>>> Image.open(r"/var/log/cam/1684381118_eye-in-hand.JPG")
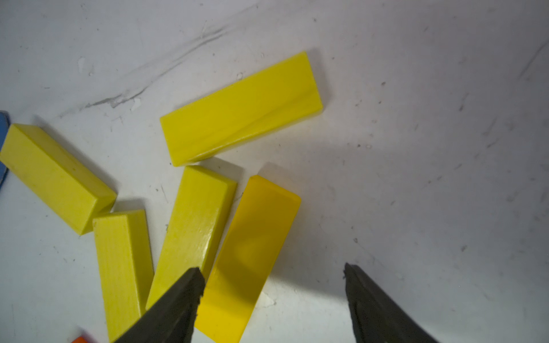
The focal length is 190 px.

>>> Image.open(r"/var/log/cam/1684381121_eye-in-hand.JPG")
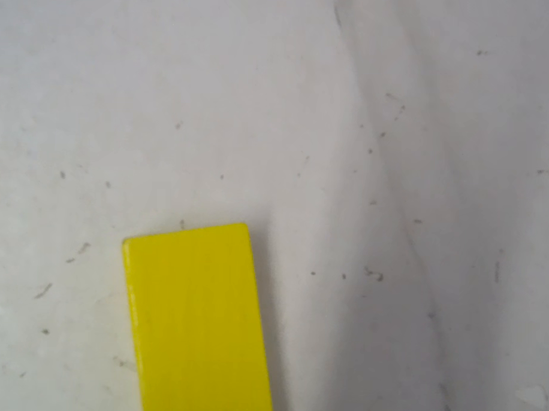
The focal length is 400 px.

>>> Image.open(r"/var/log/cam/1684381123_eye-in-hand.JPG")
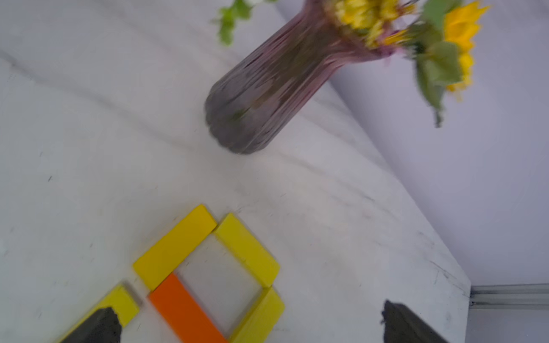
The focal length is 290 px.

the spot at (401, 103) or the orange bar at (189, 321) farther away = the spot at (401, 103)
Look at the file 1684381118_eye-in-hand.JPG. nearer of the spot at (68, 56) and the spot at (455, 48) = the spot at (455, 48)
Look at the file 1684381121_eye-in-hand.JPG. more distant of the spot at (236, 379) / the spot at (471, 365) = the spot at (471, 365)
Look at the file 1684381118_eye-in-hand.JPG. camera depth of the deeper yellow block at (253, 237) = 10.4 centimetres
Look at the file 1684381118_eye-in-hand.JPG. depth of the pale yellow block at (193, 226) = 11.5 centimetres
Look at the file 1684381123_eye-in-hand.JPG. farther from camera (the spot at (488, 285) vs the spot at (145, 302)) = the spot at (488, 285)
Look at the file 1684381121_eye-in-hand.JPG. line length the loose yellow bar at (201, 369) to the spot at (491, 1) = 14.0 centimetres
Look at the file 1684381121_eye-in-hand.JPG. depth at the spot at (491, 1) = 14.4 centimetres
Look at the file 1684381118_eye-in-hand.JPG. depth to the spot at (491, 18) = 9.2 centimetres
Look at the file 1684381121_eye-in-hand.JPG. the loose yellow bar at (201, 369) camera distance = 8.6 centimetres
